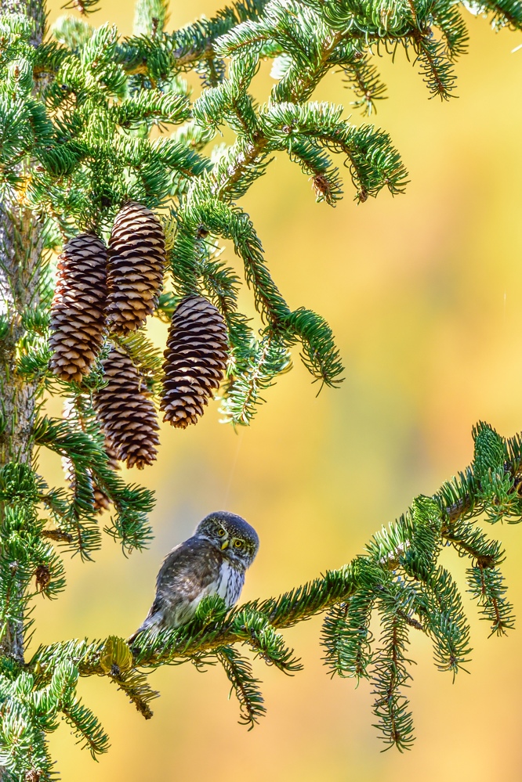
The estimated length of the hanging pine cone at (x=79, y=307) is 5 inches.
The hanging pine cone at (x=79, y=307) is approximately 2 inches in width.
